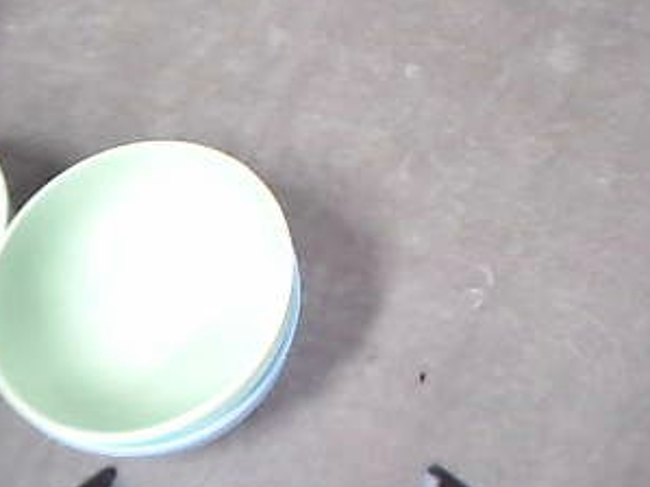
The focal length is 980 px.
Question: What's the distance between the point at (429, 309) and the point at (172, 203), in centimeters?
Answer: 12.9

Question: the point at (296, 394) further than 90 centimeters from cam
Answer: No.

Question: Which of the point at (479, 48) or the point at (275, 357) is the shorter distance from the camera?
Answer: point at (275, 357)

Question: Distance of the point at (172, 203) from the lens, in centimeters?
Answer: 45.4

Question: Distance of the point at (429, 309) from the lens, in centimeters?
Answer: 45.1

